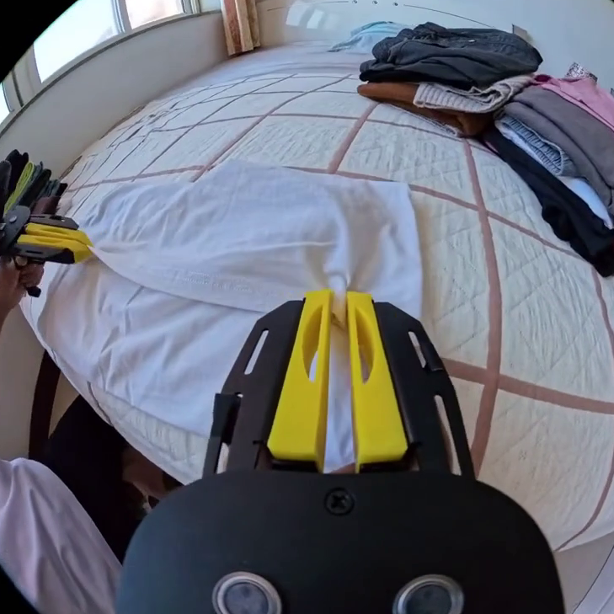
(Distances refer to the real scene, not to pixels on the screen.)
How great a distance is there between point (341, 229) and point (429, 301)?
3.65 inches

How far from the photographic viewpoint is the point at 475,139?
0.925 ft

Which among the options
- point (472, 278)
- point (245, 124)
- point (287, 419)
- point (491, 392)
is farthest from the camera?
point (245, 124)

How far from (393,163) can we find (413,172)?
0.027 metres

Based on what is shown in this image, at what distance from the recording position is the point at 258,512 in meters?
0.040

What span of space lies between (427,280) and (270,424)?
156 mm

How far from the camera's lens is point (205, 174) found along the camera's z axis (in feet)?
0.876

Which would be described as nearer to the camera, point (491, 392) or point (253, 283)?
point (491, 392)

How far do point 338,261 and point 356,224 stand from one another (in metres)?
0.045

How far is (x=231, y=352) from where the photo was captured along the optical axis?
0.527ft

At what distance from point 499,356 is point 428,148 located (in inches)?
11.55

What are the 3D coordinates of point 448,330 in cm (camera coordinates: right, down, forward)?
(10.0, 1.5, 14.7)

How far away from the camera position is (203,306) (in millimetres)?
186

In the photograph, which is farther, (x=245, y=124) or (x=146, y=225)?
(x=245, y=124)

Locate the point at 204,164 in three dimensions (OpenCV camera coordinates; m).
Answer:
(-0.148, -0.197, 0.286)

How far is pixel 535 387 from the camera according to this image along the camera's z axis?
114 millimetres

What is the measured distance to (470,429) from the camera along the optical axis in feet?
0.378

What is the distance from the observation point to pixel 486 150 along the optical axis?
265 mm

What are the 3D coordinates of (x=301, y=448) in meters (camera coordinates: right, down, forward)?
(-0.003, 0.039, 0.058)

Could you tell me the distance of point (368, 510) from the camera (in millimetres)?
38

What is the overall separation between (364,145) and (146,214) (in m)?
0.289

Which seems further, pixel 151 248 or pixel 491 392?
pixel 151 248

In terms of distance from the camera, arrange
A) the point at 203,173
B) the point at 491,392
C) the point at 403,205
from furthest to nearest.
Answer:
the point at 203,173
the point at 403,205
the point at 491,392
